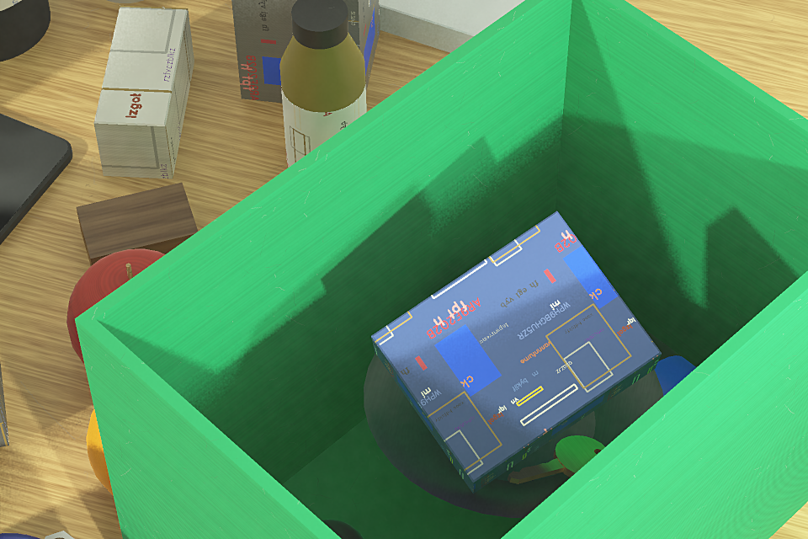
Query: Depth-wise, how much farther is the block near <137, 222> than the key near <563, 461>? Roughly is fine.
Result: 21 centimetres.
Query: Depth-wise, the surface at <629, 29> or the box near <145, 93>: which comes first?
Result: The surface at <629, 29>.
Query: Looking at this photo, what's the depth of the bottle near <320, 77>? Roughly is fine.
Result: 107 centimetres.
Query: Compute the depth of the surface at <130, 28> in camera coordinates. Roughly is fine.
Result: 117 centimetres.
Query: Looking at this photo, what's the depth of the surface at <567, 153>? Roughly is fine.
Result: 103 centimetres.
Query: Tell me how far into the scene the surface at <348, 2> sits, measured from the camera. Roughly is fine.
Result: 112 centimetres.
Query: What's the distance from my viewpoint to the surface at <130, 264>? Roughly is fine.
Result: 101 centimetres.
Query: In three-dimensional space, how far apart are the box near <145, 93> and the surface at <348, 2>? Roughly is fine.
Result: 13 centimetres.
